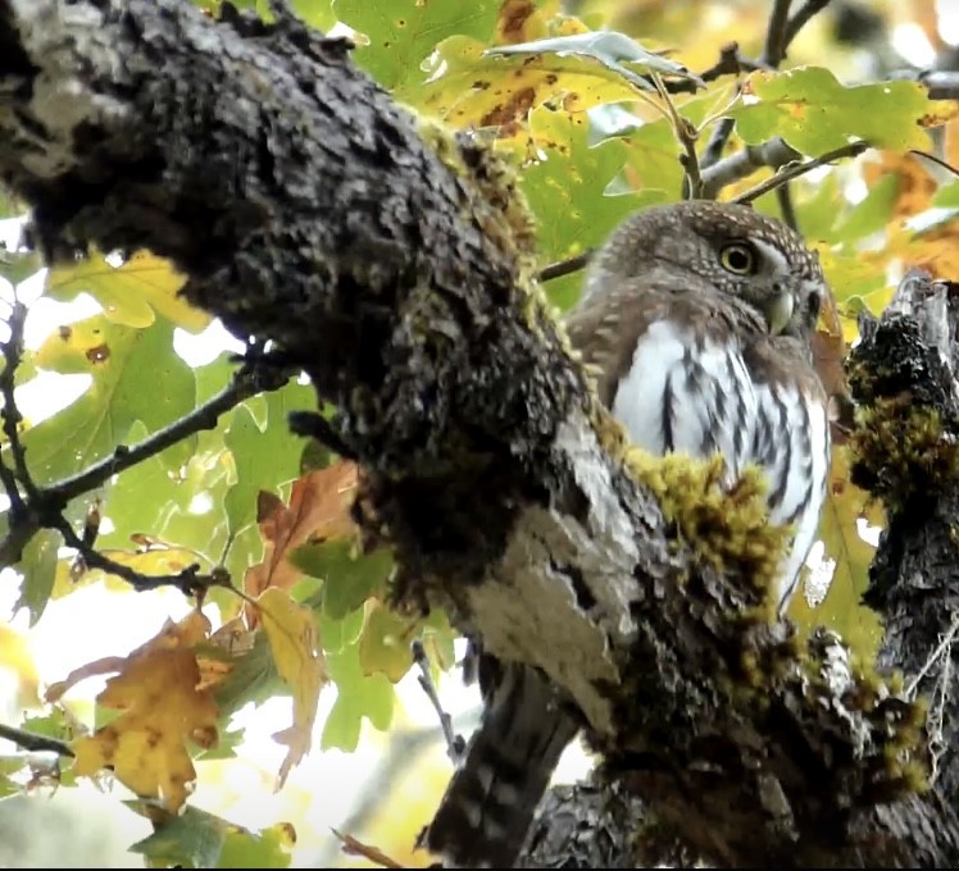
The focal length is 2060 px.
Q1. Please give distance of the spot at pixel (681, 475) from the northern pygmy-owl @ (672, 391). (Unit: millimetres) Answer in JSON.
A1. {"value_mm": 109}

Q2. Which is the more faraway one, the northern pygmy-owl or the spot at pixel (299, 632)? Answer in JSON.
A2. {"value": "northern pygmy-owl"}

Q3. Report the depth value at the spot at pixel (681, 475). (Unit: millimetres) Answer in JSON.
A3. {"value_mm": 358}

Q4. What distance is the spot at pixel (610, 46) from the camera at in millimetres? Answer in JSON.
A4. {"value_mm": 413}

Q5. What's the depth of the spot at pixel (408, 272) in this frame in millimetres? Answer in JSON.
A5. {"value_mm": 323}

